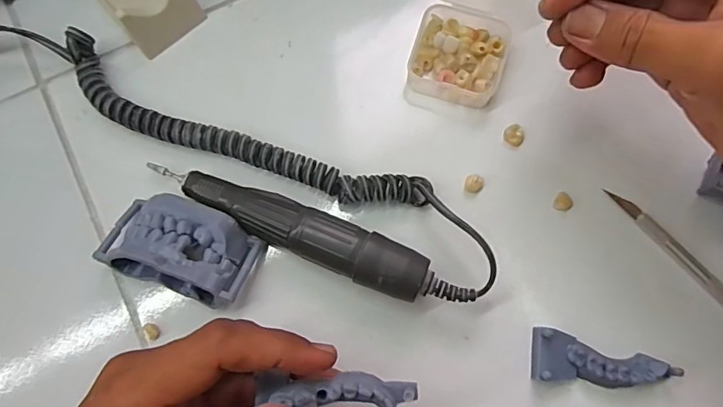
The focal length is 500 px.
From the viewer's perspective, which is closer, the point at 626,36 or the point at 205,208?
the point at 626,36

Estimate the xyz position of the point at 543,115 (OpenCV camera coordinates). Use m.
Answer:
(0.113, -0.055, 0.310)

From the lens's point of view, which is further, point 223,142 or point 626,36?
point 223,142

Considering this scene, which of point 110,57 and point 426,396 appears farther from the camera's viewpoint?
point 110,57

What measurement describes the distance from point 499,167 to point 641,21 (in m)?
0.112

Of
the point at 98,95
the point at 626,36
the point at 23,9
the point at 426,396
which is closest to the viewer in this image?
the point at 626,36

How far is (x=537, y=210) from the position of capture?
297 millimetres

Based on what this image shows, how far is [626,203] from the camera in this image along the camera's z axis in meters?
0.291

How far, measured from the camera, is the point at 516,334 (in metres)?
0.277

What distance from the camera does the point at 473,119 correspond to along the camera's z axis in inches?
12.22

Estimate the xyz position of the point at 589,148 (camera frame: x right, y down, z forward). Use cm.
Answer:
(14.1, -3.4, 30.8)

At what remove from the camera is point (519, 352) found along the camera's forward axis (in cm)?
27.4

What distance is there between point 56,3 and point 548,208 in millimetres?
367

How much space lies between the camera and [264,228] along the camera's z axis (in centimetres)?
27.2

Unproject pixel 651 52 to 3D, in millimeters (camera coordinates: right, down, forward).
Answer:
(122, -63, 209)

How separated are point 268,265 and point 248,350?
0.091m

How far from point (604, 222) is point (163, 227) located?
25.1 centimetres

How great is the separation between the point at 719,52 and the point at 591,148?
0.125 metres

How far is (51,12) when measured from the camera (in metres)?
0.358

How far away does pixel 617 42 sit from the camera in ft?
0.723

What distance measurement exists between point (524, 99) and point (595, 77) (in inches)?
2.47

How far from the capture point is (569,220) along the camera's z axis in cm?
29.5

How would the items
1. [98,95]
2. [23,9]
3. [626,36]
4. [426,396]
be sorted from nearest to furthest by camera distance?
[626,36], [426,396], [98,95], [23,9]
